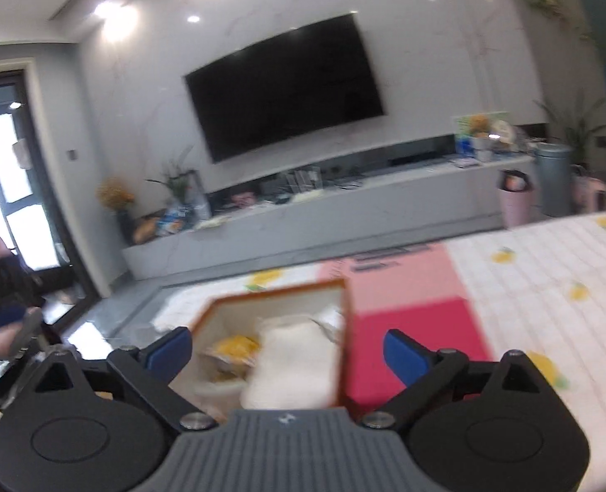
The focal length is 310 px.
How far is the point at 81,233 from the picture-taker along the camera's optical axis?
2083 mm

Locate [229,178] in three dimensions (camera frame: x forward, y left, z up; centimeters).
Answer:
(215.2, 52.3, 48.8)

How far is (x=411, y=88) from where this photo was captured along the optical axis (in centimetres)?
166.5

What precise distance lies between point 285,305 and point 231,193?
1894 mm

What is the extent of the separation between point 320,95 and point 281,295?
63.67 inches

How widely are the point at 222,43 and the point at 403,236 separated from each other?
5.688ft

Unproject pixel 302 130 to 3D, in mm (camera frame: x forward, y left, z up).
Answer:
(1830, -1, 713)

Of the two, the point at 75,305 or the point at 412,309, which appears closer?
the point at 412,309

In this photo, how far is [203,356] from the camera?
1.287 feet

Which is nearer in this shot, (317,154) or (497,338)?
(497,338)

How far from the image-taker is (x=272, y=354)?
14.89 inches

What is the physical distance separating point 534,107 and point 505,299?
6.351 ft

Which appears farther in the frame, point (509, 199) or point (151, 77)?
point (151, 77)

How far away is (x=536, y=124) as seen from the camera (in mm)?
1537

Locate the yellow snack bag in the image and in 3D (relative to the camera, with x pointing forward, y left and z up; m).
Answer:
[233, 347], at (0.398, 0.093, -0.137)

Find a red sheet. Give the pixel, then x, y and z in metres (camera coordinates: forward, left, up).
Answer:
(439, 325), at (0.264, -0.128, -0.073)

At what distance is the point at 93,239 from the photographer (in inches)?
86.85

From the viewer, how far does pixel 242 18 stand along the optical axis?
5.414ft

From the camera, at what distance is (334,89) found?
5.527 ft
